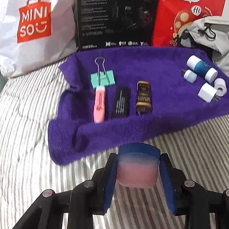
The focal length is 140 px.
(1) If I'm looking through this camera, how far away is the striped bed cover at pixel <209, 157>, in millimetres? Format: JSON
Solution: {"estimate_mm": 159}
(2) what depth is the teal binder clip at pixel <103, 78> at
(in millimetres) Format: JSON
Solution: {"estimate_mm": 250}
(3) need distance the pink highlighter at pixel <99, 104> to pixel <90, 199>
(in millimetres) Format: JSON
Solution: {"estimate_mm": 154}
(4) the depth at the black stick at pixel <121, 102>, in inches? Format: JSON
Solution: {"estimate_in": 8.3}
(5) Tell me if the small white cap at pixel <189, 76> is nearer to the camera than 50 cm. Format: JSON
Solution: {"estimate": true}
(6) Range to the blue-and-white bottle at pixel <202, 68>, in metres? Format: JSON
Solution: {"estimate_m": 0.260}
